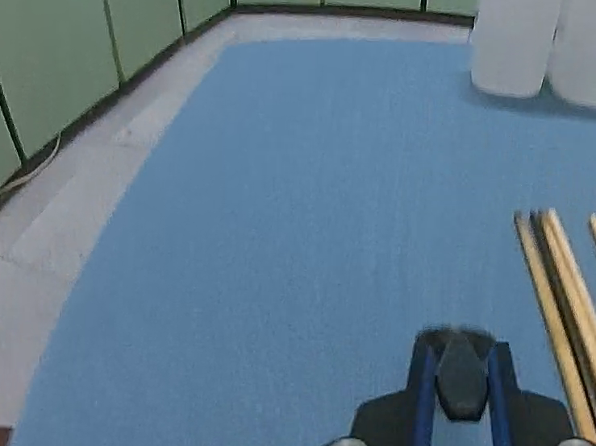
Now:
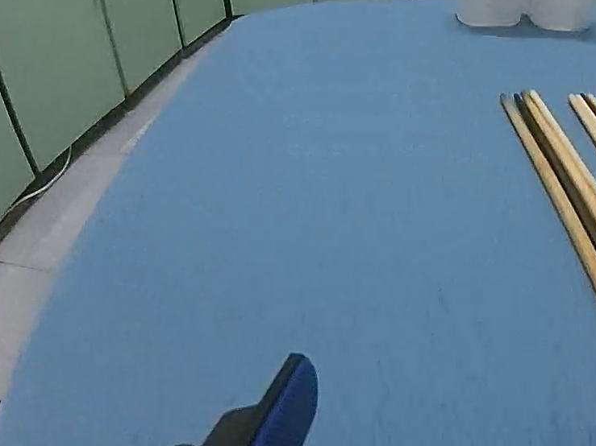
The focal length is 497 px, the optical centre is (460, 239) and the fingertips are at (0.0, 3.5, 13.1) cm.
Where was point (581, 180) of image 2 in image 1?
out of view
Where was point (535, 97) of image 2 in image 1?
[554, 220]
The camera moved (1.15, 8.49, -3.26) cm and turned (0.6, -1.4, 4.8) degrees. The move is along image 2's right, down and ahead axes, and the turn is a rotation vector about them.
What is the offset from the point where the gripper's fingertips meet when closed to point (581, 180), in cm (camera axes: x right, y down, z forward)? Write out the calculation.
Same point in image 1: out of view, so can't triangulate
Estimated depth ≈ 26.4 cm
Right of the camera ≈ 6.6 cm
Down from the camera ≈ -3.2 cm
From the fingertips = (right, down, depth) - fingertips = (6.6, -3.2, 26.4) - (0.0, 3.5, 13.1) = (6.6, -6.7, 13.3) cm
Between the fingers? no
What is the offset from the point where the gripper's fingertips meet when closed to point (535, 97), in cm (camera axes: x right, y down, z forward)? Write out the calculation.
Same point in image 1: (554, 220)
Lens distortion: small
Corrected for the turn = (554, 220) rotated by (-0.6, 1.4, -4.8) degrees = (565, 217)
Disparity in y = 217 - 97 = 120 px
Pixels from centre = 217 - 239 = -22 px
Depth = (focal length * move down - pixels from centre * move ahead) / disparity = (497 * 8.49 - (-22) * (-3.26)) / 120 = (4219.53 - 71.72) / 120 = 4147.81 / 120 = 34.6 cm
Right of the camera ≈ 5.4 cm
Down from the camera ≈ -10.3 cm
From the fingertips = (right, down, depth) - fingertips = (5.4, -10.3, 34.6) - (0.0, 3.5, 13.1) = (5.4, -13.8, 21.5) cm
Between the fingers? no
